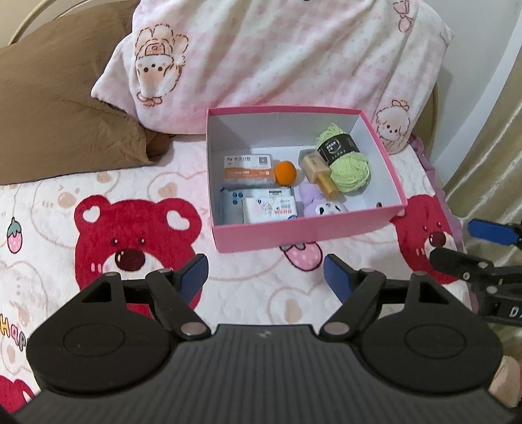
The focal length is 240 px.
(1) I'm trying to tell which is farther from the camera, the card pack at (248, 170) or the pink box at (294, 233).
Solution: The card pack
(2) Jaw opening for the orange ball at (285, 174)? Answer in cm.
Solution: 3.8 cm
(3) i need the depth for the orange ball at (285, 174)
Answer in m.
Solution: 0.407 m
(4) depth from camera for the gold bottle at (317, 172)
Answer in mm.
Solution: 398 mm
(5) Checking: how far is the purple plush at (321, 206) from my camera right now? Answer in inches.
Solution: 15.0 in
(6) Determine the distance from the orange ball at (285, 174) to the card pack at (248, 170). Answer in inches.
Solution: 2.5 in
